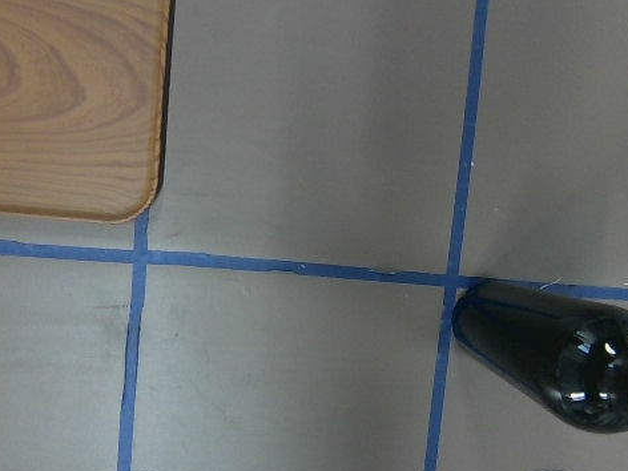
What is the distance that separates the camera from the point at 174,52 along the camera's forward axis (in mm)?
456

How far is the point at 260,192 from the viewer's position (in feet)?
1.535

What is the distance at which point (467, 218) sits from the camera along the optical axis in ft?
1.604

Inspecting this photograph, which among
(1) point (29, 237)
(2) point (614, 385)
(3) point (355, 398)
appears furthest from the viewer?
(3) point (355, 398)

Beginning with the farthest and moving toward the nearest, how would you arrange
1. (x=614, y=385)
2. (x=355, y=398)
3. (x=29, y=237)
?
(x=355, y=398), (x=29, y=237), (x=614, y=385)

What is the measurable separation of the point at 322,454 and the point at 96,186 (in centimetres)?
27.0

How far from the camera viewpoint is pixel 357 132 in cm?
47.5

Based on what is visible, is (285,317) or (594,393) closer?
(594,393)

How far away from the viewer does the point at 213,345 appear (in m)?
0.468

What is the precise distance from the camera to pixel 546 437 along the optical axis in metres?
0.505

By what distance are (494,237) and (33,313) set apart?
1.176 ft

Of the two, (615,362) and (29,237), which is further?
(29,237)

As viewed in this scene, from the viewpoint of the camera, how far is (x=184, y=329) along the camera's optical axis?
1.525ft

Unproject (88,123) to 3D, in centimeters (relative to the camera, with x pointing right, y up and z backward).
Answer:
(-16.5, 8.2, -44.8)

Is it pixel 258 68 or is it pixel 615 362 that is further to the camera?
pixel 258 68

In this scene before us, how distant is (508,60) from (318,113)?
15.4 cm

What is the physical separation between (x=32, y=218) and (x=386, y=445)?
32.3 centimetres

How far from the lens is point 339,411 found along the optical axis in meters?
0.482

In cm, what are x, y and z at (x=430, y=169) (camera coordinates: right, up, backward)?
(9.0, 5.1, -48.3)

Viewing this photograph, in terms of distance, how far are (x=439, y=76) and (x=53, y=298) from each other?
0.337m

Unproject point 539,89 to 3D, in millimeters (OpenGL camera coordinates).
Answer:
(175, 113, -491)

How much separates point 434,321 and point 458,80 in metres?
0.188

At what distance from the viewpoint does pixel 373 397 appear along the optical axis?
48.5 centimetres
